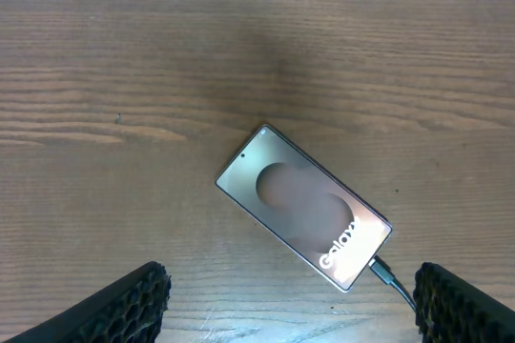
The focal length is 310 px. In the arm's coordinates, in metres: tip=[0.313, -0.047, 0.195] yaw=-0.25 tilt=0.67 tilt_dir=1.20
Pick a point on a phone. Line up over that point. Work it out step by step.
Phone: at (297, 199)
Where the gripper would land: (272, 251)
Error right in the image ≈ 0.022 m
Error up in the image ≈ 0.048 m
Image right, in the arm's axes = (cos(yaw), sin(yaw)) = (cos(-0.25), sin(-0.25)) = (0.969, -0.247)
Image up, in the arm's axes = (-sin(yaw), cos(yaw)) = (0.247, 0.969)
Move = error right × image right + error up × image up = 0.022 × (0.969, -0.247) + 0.048 × (0.247, 0.969) = (0.033, 0.041) m
Goal = tip + move = (0.313, -0.047) + (0.033, 0.041) = (0.346, -0.006) m
Distance to move = √(0.033² + 0.041²) = 0.053 m
Lined up to begin with (within 0.02 m)? 0.053 ≥ 0.02, so no
